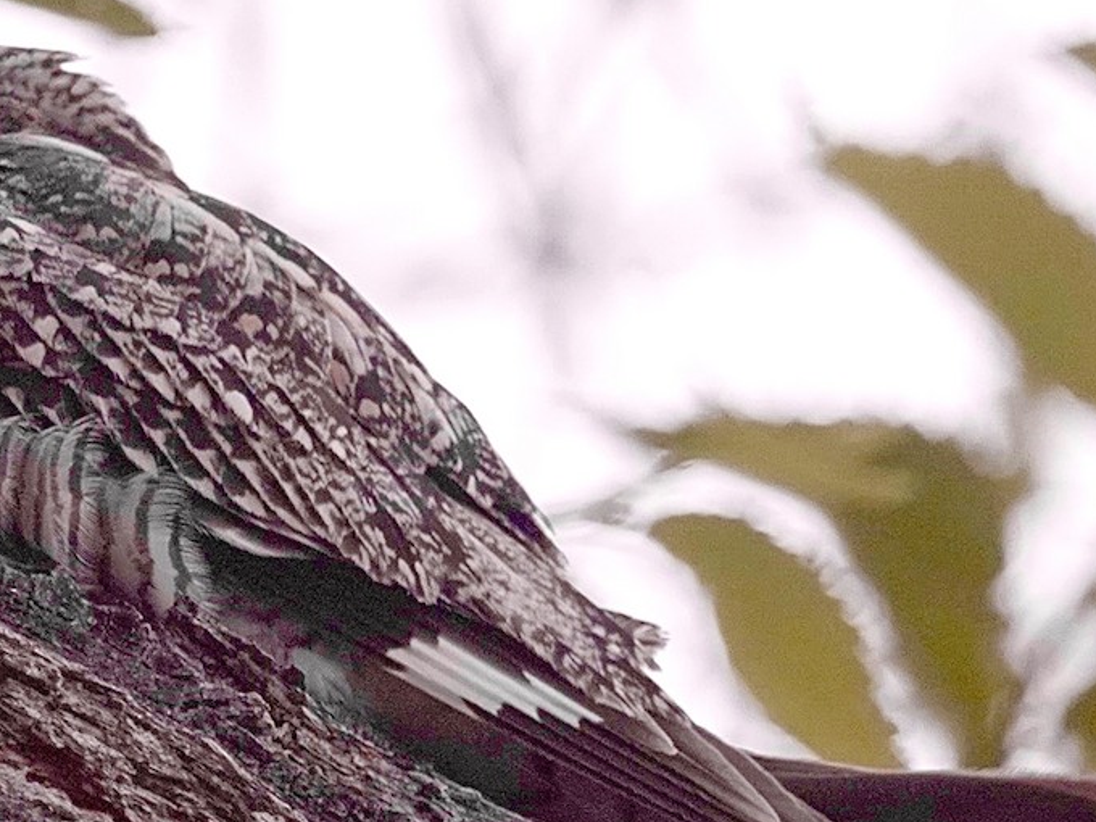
What's the range from the camera to the green leaf at pixel 900,543 (metres)?
Roughly 0.510 metres.
